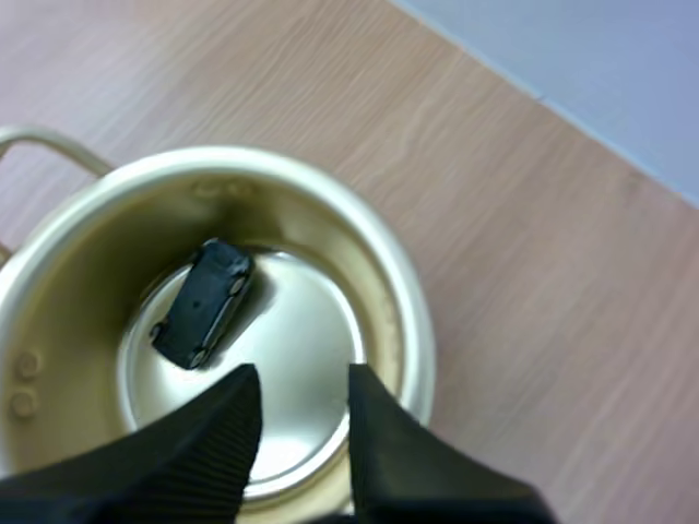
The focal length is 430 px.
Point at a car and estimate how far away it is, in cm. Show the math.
Location: (204, 302)
Edges: (172, 362), (236, 248)
Size in the image = √((236 − 172)² + (362 − 248)²) = 131 px
Physical size ≈ 6.2 cm
Distance = focal length × physical size / size in the image = 430 × 6.2 / 131 = 20.4 cm
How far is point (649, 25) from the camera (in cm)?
27.1
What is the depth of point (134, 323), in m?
0.21
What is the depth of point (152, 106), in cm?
25.8
